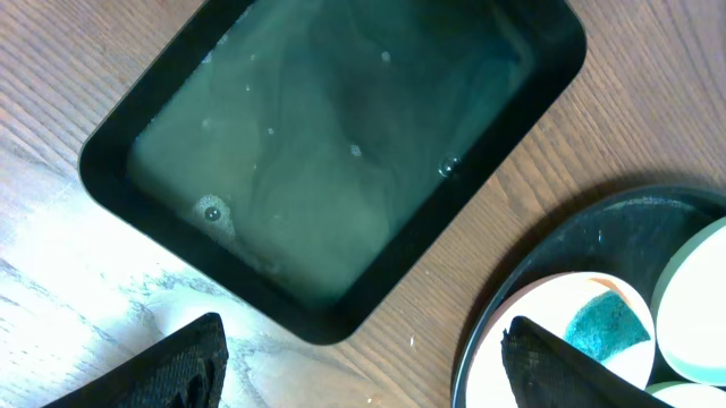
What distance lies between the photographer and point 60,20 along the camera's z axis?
0.671ft

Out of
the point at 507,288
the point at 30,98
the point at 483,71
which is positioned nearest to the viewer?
the point at 30,98

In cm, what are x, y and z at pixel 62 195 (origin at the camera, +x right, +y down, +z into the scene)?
(-18.4, -0.6, 22.1)

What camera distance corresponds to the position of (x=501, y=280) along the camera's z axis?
30.6cm

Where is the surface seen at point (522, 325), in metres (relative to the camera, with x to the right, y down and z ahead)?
(0.037, 0.029, 0.087)

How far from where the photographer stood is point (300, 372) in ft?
0.925

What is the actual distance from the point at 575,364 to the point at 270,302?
211mm

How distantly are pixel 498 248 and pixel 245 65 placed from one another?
231mm

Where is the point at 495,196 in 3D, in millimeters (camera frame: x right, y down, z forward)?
(101, -6, 289)

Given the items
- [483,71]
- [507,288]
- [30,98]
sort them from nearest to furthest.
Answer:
[30,98] → [483,71] → [507,288]

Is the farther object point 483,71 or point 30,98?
point 483,71

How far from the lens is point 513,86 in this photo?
0.271 metres

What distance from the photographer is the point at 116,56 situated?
8.41 inches

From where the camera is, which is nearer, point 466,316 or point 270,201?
point 270,201

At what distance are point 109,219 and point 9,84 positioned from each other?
0.089 metres

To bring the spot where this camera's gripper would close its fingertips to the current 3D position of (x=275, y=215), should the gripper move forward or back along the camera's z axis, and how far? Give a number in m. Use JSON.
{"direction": "forward", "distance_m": 0.157}

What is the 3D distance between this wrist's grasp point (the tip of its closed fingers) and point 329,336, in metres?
0.167

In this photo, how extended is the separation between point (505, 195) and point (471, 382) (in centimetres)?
15.5

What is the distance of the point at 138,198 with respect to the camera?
0.223 m

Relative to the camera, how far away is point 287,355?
0.907ft

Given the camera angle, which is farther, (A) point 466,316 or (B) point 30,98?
(A) point 466,316

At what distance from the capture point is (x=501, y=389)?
1.014 ft

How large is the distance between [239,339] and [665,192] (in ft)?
1.213

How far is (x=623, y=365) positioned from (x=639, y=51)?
0.888 feet

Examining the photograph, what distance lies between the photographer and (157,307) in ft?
0.813

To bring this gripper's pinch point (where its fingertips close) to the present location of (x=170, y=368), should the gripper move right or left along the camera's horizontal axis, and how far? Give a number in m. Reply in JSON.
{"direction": "left", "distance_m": 0.036}

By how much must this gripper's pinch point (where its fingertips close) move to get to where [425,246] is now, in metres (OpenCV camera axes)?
(0.040, -0.006, 0.146)
